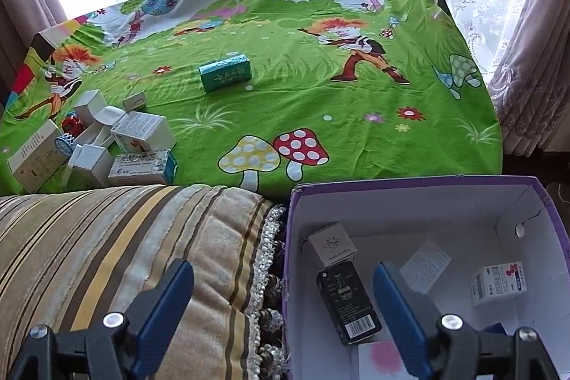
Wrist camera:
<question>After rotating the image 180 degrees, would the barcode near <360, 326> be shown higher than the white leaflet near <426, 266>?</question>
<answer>yes</answer>
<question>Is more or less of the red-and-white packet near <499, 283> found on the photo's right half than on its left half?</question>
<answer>more</answer>
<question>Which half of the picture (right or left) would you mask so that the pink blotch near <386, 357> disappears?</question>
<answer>right</answer>
